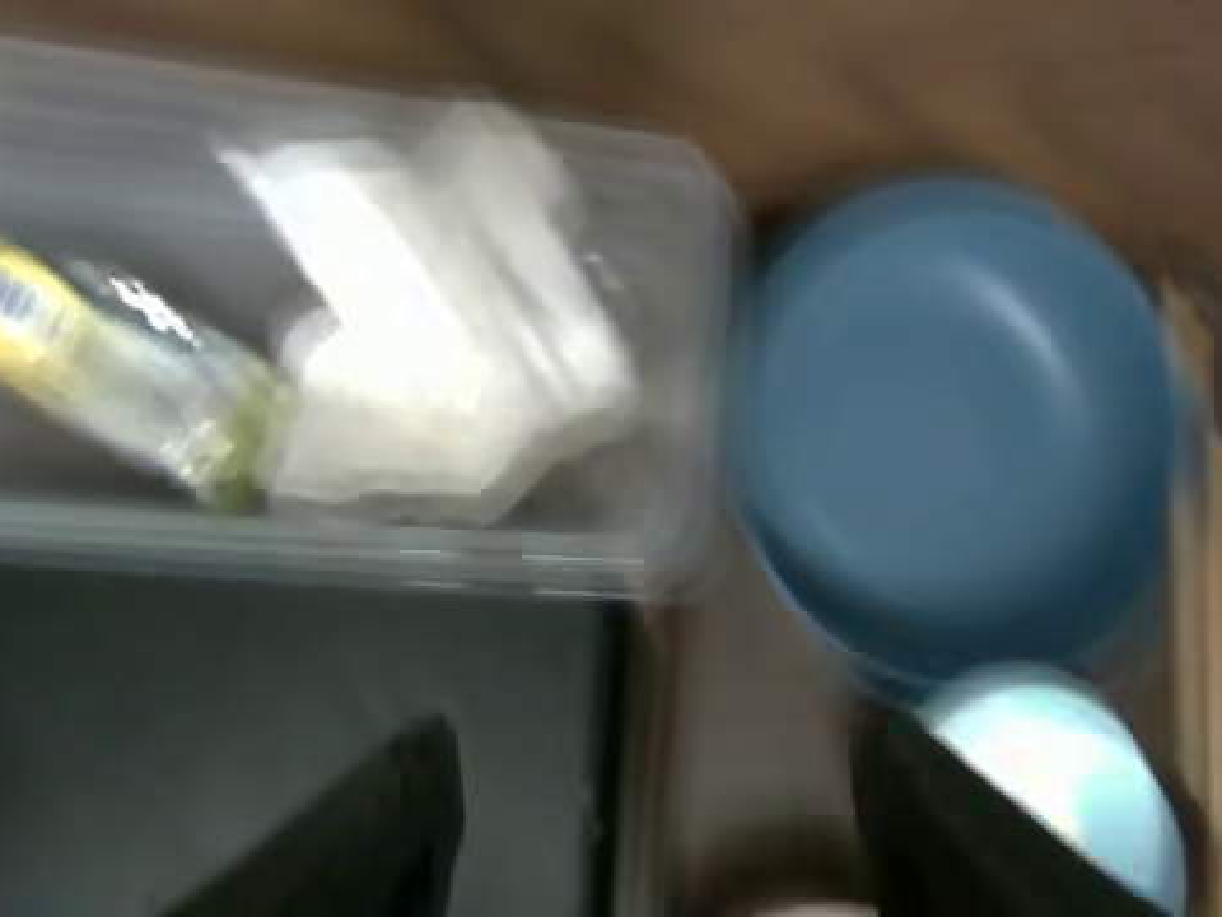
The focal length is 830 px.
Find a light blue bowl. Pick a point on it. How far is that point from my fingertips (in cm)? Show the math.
Where the fingertips would meet: at (642, 752), depth ≈ 9.5 cm
Light blue bowl: at (953, 393), depth ≈ 37.5 cm
Ahead = object depth − fingertip depth = 37.5 − 9.5 = 28.0 cm
Right of the fingertips ≈ 13.8 cm
Down from the fingertips ≈ -6.4 cm
Distance = √(ahead² + right² + down²) = √(28.0² + 13.8² + (-6.4)²) = 31.9 cm
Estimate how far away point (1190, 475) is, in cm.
39.5
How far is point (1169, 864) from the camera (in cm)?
34.8
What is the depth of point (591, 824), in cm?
33.8
